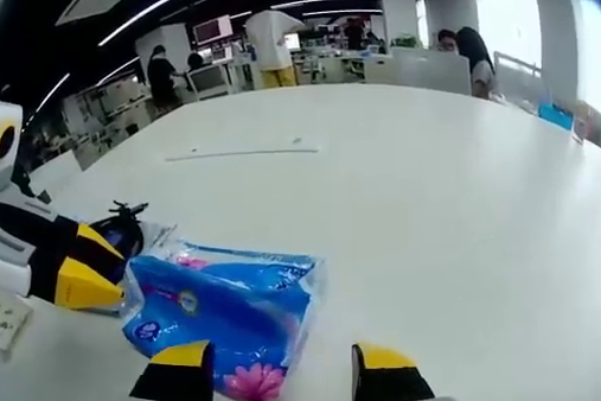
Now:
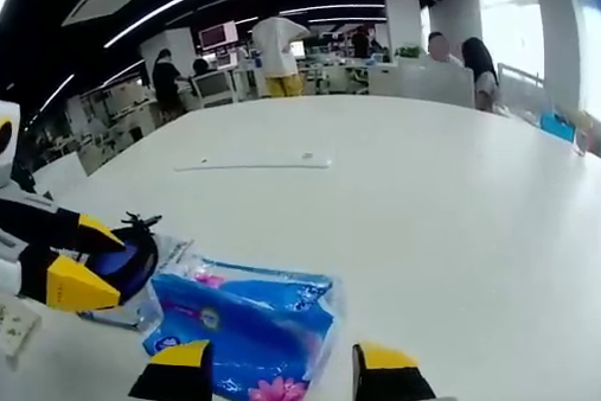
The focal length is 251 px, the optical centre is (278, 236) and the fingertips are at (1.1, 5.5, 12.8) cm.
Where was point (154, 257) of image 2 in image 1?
[140, 244]
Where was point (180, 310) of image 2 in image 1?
[160, 293]
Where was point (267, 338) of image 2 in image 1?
[245, 321]
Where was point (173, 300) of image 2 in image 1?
[153, 284]
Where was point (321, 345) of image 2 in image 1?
[300, 327]
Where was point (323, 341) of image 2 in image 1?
[300, 322]
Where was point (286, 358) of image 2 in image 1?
[264, 343]
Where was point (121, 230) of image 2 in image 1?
[109, 220]
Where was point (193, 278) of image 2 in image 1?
[175, 262]
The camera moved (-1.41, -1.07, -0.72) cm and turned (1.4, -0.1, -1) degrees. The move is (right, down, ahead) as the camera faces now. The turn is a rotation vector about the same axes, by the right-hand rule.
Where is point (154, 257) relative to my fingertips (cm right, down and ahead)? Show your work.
Same point in image 1: (140, 244)
Lens distortion: too large to triangulate
Depth by eye ≈ 24.3 cm
Right of the camera ≈ -13.2 cm
Down from the camera ≈ 2.3 cm
Offset = (right, down, depth) - fingertips = (-13.2, 2.3, 24.3) - (1.1, 5.5, 12.8) = (-14.3, -3.2, 11.5) cm
Would the fingertips close on that exact spot? no
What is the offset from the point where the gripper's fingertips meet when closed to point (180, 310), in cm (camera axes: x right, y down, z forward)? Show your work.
Same point in image 1: (160, 293)
Lens distortion: too large to triangulate
Depth by eye ≈ 17.7 cm
Right of the camera ≈ -7.6 cm
Down from the camera ≈ 5.7 cm
Offset = (right, down, depth) - fingertips = (-7.6, 5.7, 17.7) - (1.1, 5.5, 12.8) = (-8.7, 0.2, 4.9) cm
Would the fingertips close on that exact spot? no
